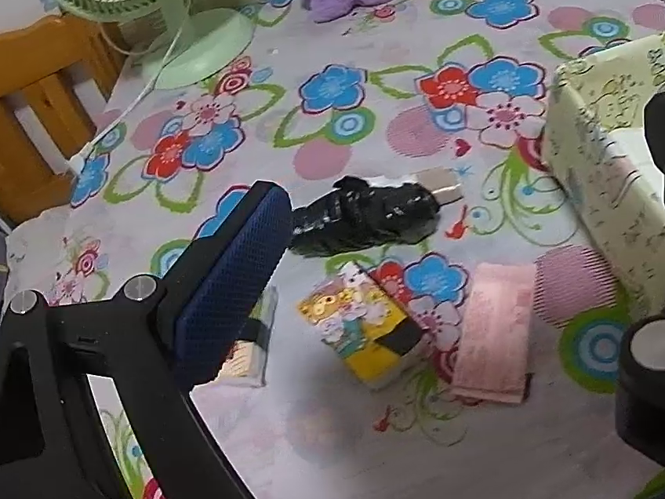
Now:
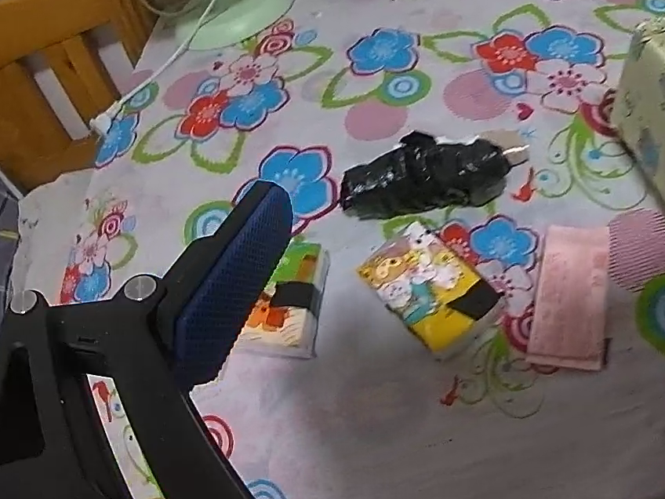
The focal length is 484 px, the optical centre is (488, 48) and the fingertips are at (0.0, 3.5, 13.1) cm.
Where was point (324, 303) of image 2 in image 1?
[272, 336]
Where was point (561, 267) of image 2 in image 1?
[486, 304]
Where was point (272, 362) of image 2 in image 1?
[228, 389]
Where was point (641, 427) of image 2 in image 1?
[562, 457]
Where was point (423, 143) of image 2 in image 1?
[356, 186]
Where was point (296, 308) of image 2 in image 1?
[244, 342]
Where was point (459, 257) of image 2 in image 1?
[390, 295]
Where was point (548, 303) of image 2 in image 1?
[472, 339]
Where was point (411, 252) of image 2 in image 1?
[345, 290]
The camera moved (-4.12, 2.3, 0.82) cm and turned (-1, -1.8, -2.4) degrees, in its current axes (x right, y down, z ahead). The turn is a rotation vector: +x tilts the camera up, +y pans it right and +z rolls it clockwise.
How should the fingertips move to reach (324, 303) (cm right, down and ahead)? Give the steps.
Match in image 1: (272, 336)
Lens distortion: too large to triangulate
Estimated depth ~ 25.2 cm
Right of the camera ~ -10.0 cm
Down from the camera ~ 15.5 cm
From the fingertips = (right, down, depth) - fingertips = (-10.0, 15.5, 25.2) - (0.0, 3.5, 13.1) = (-10.0, 12.0, 12.1) cm
Would closing now pinch that exact spot? no
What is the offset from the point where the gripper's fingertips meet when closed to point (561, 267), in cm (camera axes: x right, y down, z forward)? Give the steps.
Match in image 1: (486, 304)
Lens distortion: too large to triangulate
Estimated depth ~ 25.6 cm
Right of the camera ~ 4.2 cm
Down from the camera ~ 12.6 cm
From the fingertips = (right, down, depth) - fingertips = (4.2, 12.6, 25.6) - (0.0, 3.5, 13.1) = (4.2, 9.1, 12.5) cm
Would closing now pinch that exact spot? no
